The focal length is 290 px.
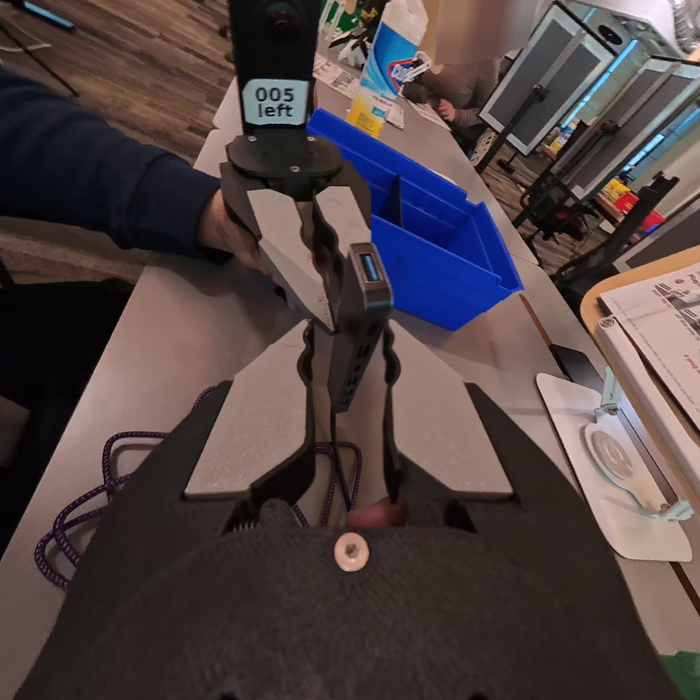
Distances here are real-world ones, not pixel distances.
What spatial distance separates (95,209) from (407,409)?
13.00 inches

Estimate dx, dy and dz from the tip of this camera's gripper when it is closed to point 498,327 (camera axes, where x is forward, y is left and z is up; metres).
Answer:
(0.318, -0.238, 0.022)

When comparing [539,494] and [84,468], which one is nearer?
[539,494]

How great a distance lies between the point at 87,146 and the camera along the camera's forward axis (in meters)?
0.245

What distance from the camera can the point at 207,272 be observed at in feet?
0.947

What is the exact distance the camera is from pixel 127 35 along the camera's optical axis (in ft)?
7.147

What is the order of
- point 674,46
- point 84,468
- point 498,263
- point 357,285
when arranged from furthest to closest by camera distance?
point 674,46
point 498,263
point 84,468
point 357,285

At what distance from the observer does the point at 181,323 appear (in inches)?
9.65

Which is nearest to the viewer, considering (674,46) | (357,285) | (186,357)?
(357,285)

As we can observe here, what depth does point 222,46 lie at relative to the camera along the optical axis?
2876mm

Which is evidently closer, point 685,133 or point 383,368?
point 383,368

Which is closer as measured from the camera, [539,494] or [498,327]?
[539,494]

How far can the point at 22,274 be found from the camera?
3.072ft

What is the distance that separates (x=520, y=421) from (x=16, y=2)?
132.51 inches

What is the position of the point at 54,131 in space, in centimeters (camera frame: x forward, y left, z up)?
(23.9, 24.0, 17.8)

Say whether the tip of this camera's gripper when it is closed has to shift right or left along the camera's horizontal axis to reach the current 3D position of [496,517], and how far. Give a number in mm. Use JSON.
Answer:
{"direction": "right", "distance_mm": 30}

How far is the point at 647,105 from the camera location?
0.753 meters

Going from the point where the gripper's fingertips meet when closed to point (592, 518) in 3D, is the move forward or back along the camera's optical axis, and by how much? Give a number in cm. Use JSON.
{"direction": "back", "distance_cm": 9.4}

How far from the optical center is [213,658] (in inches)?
1.54

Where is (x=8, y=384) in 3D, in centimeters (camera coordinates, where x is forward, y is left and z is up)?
(29.1, 33.9, -3.4)

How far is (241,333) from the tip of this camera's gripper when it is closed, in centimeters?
14.9

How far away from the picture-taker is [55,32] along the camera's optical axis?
1794 mm

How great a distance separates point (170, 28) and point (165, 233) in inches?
152.52

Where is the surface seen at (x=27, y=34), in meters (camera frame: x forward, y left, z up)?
(1.660, 1.820, 1.783)

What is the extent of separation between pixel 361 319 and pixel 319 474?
0.526ft

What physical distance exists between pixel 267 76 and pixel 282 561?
0.231 meters

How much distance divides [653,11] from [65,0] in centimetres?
775.4
